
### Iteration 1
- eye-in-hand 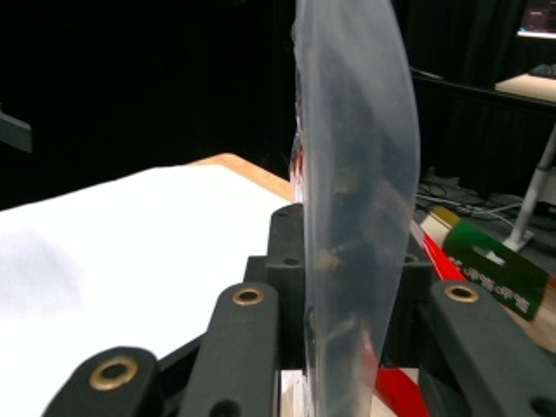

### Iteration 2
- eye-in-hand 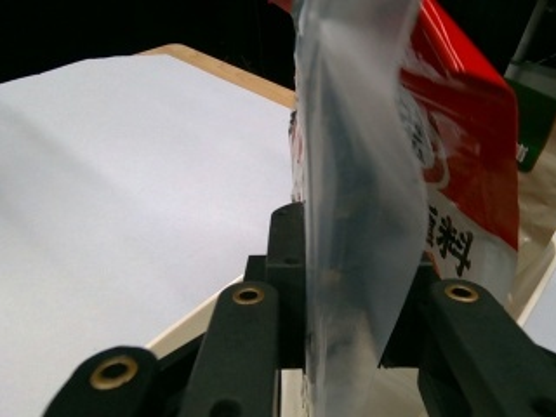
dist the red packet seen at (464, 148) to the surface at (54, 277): 32.3 centimeters
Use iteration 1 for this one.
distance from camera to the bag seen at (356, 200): 6.4 centimeters
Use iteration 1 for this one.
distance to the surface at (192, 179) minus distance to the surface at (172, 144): -72.4 centimeters
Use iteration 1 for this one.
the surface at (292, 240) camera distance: 9.4 centimeters
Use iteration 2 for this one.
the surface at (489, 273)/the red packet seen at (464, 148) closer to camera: The red packet seen at (464, 148)
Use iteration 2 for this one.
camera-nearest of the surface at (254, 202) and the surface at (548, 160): The surface at (548, 160)
